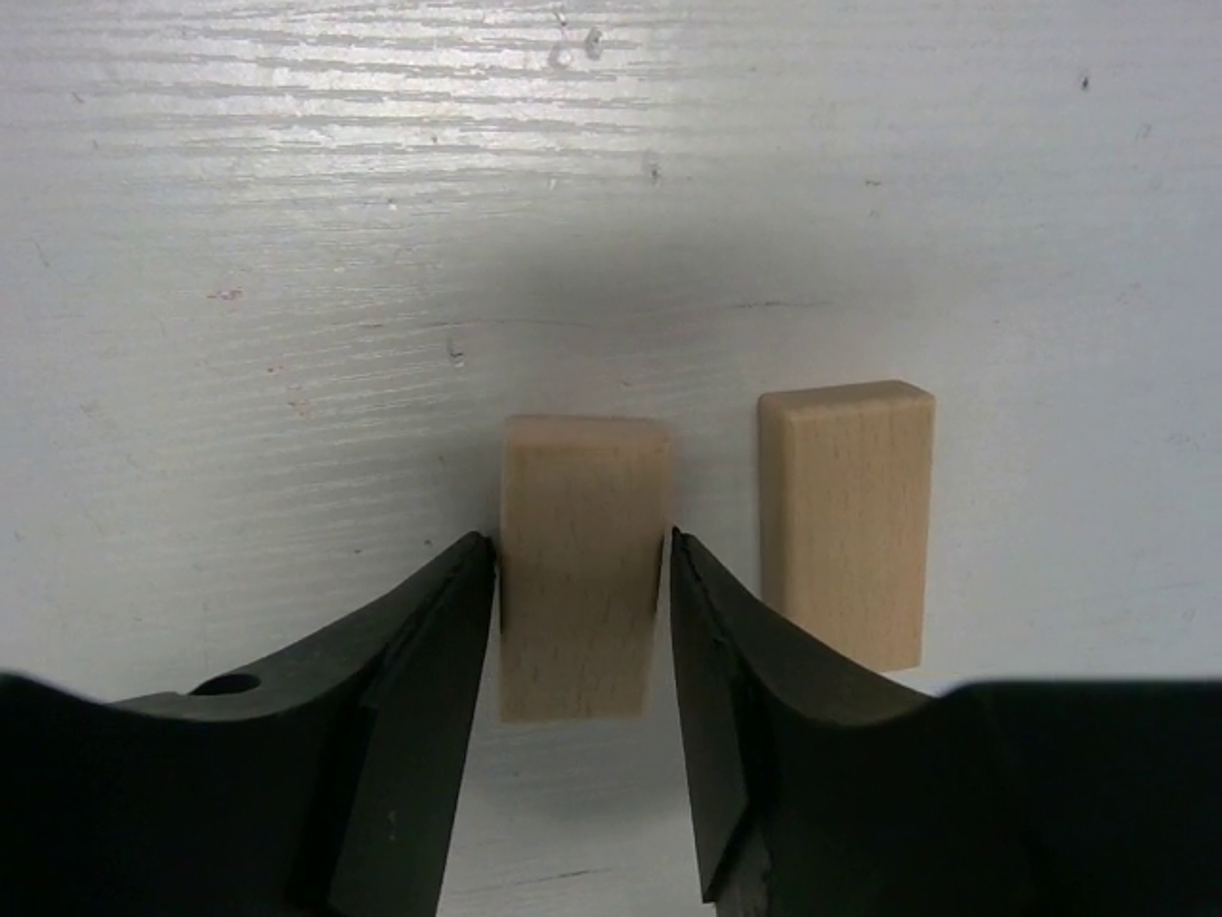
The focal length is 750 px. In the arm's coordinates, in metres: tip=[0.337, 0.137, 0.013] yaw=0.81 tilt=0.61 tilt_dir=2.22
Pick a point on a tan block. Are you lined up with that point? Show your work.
Tan block: at (583, 526)
Spot straight below the gripper: (579, 553)
Offset right in the image ≈ 0.000 m
Offset up in the image ≈ 0.011 m
Image right, in the arm's axes = (cos(yaw), sin(yaw)) = (cos(0.81), sin(0.81)) = (0.689, 0.724)
Image up, in the arm's axes = (-sin(yaw), cos(yaw)) = (-0.724, 0.689)
Move = offset right × image right + offset up × image up = 0.000 × (0.689, 0.724) + 0.011 × (-0.724, 0.689) = (-0.008, 0.008) m
New position = tip + move = (0.337, 0.137) + (-0.008, 0.008) = (0.329, 0.145) m
Length of the move = √((-0.008)² + 0.008²) = 0.011 m
Lined up (within 0.02 m)? 0.011 < 0.02, so yes
